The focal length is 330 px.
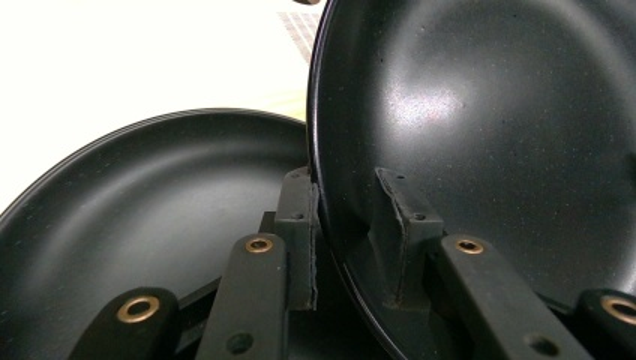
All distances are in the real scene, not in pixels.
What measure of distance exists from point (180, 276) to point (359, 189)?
106mm

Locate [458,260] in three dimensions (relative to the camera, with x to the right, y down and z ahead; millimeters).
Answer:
(28, 16, 64)

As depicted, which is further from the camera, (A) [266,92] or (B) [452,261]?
(A) [266,92]

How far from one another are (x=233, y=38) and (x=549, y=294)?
285 mm

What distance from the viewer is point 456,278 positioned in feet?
0.200

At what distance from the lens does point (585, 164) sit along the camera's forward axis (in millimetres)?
166

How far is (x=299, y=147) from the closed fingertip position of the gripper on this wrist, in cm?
9.8

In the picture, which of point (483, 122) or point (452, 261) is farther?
point (483, 122)

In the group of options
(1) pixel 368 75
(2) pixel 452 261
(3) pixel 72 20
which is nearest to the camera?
(2) pixel 452 261

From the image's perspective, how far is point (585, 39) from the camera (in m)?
0.168

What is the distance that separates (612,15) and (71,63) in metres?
0.320

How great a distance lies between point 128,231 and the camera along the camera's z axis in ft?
0.519

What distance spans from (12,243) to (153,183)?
2.33 inches

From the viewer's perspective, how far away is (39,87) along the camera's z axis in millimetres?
199

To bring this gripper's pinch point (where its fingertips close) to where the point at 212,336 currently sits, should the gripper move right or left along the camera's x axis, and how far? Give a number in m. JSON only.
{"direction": "left", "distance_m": 0.025}

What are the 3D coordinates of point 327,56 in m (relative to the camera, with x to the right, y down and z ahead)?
(0.003, -0.040, 0.106)

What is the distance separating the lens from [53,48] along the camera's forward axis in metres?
0.217

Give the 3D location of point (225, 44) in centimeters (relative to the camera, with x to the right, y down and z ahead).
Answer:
(-7.8, -11.5, 27.5)

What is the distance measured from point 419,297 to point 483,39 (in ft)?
0.440

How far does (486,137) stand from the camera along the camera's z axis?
0.505 ft

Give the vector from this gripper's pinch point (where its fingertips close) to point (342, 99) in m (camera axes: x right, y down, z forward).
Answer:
(-0.001, -0.036, 0.001)

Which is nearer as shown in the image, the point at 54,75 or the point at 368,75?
the point at 368,75

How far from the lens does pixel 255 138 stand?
0.196m

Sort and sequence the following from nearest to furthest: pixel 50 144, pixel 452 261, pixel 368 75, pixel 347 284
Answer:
pixel 452 261 → pixel 347 284 → pixel 368 75 → pixel 50 144

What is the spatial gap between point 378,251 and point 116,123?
18.9cm

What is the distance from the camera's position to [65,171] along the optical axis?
0.474 feet

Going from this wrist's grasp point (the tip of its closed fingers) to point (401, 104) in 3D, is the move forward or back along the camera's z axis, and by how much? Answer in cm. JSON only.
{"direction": "forward", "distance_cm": 2.3}
